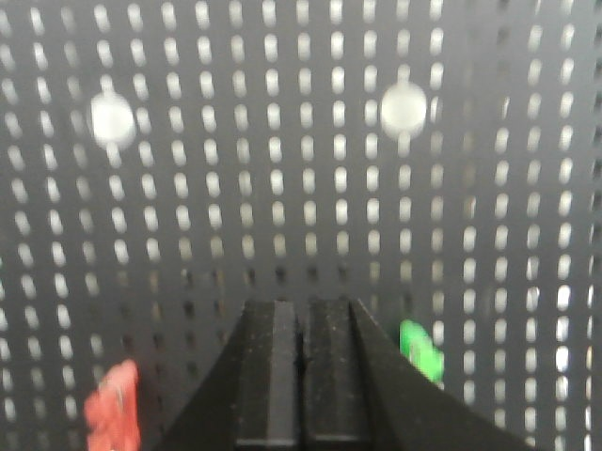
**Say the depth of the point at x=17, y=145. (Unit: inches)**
9.1 in

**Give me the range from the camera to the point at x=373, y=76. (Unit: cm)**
22.9 cm

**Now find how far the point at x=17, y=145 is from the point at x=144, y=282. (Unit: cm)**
9.1 cm

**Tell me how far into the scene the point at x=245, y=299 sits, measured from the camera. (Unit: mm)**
237 mm

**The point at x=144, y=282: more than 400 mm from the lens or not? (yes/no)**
No

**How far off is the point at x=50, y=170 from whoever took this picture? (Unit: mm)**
232 mm

